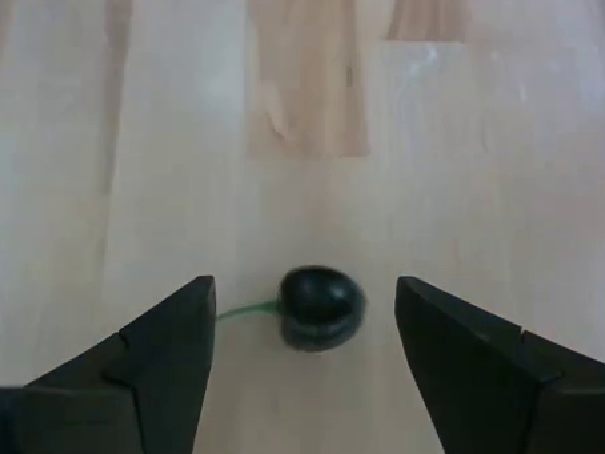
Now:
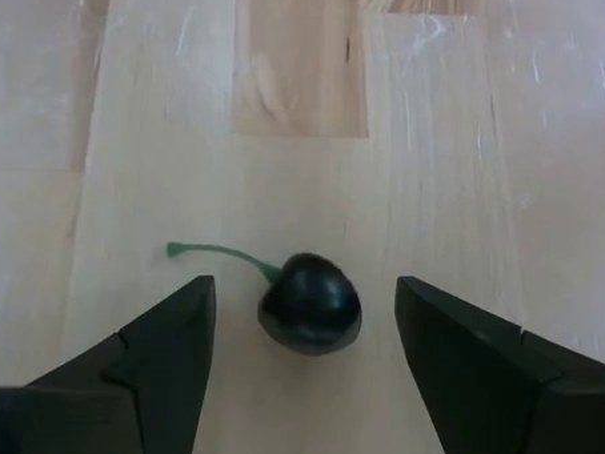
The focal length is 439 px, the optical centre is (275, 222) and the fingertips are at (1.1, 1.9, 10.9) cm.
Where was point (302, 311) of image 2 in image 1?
[309, 314]
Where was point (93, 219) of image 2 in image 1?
[120, 236]
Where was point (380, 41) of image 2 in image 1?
[378, 67]
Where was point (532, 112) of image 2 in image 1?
[520, 128]
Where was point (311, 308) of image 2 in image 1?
[318, 311]
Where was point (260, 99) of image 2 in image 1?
[269, 123]
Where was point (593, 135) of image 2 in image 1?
[577, 148]
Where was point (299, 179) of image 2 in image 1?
[306, 195]
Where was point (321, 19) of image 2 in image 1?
[323, 48]
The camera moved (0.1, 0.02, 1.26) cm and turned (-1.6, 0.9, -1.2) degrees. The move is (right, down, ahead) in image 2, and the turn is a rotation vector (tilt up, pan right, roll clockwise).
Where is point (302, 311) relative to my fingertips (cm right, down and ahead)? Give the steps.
In image 1: (309, 314)
Lens distortion: small
With the camera's turn undone = (309, 314) rotated by (1.6, -0.9, 1.2) degrees = (300, 302)
Shift in y = 302 - 311 = -9 px, too small to triangulate
Estimated depth ≈ 11.0 cm
Right of the camera = (x - centre x) × depth / focal length = (302 - 275) × 11.0 / 439 = 0.7 cm
Down from the camera = (y - centre y) × depth / focal length = (311 - 222) × 11.0 / 439 = 2.2 cm
From the fingertips = (right, down, depth) - fingertips = (0.7, 2.2, 11.0) - (1.1, 1.9, 10.9) = (-0.4, 0.3, 0.1) cm
Between the fingers? yes
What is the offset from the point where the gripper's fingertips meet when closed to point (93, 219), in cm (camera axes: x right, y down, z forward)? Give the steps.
In image 1: (120, 236)
Lens distortion: small
With the camera's turn undone = (120, 236) rotated by (1.6, -0.9, 1.2) degrees = (112, 220)
Shift in x = 112 - 93 = 19 px
Pixels from centre = 112 - 275 = -163 px
Depth = (focal length × move right - pixels from centre × move ahead) / shift = (439 × 0.1 - (-163) × 1.26) / 19 = (43.9 - (-205.38)) / 19 = 249.28 / 19 = 13.1 cm
Right of the camera = (x - centre x) × depth / focal length = (93 - 275) × 13.1 / 439 = -5.4 cm
Down from the camera = (y - centre y) × depth / focal length = (219 - 222) × 13.1 / 439 = -0.1 cm
From the fingertips = (right, down, depth) - fingertips = (-5.4, -0.1, 13.1) - (1.1, 1.9, 10.9) = (-6.5, -2.0, 2.2) cm
Between the fingers? no
